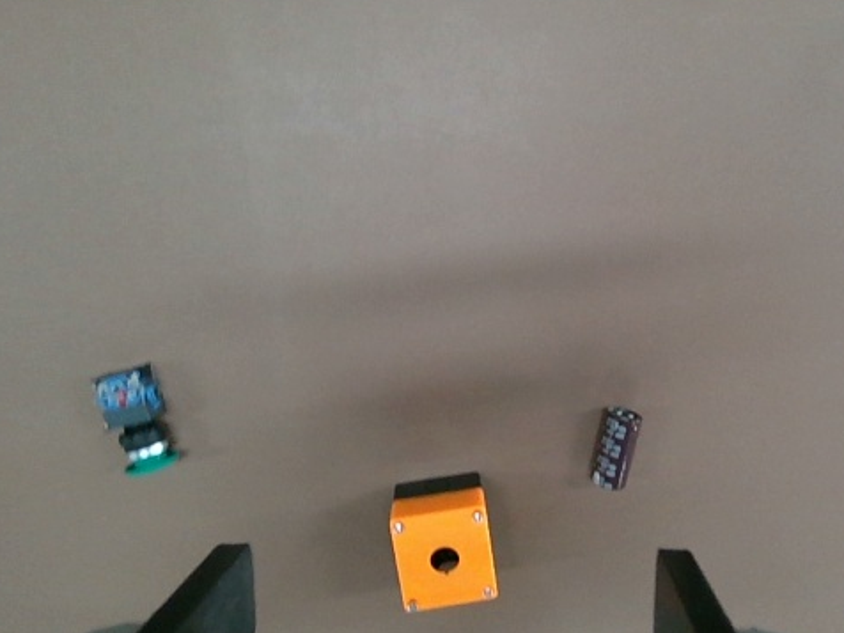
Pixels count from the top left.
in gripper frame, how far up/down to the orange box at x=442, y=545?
down: 15.1 cm
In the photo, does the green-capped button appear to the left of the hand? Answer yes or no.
yes
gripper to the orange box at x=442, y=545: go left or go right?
left
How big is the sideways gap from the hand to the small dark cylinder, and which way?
right: 10.4 cm
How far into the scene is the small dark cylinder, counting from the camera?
approximately 55.0 cm
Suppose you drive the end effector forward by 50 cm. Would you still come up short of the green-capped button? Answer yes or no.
no
